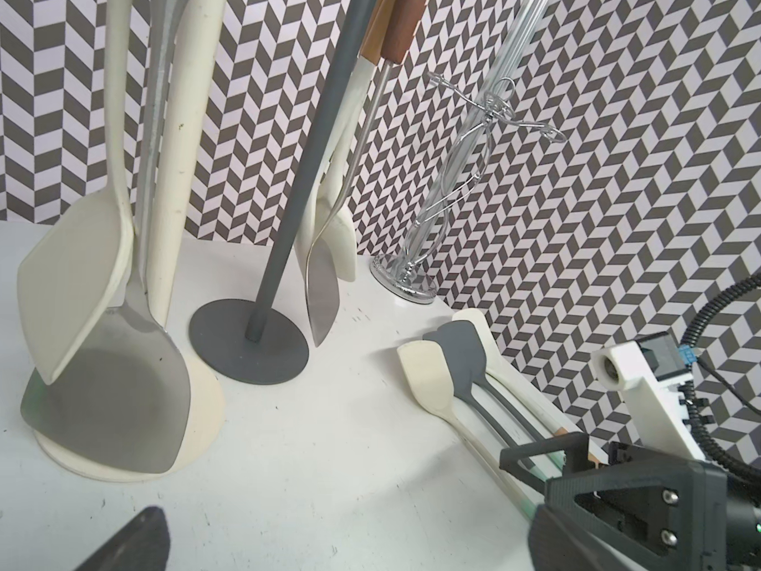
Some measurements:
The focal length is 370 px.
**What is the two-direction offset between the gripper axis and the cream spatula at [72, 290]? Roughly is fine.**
Left 6 inches and up 0 inches

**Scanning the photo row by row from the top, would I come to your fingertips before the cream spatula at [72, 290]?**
No

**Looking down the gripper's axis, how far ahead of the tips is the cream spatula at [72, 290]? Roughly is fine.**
5 inches

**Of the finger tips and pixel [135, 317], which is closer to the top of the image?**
Pixel [135, 317]

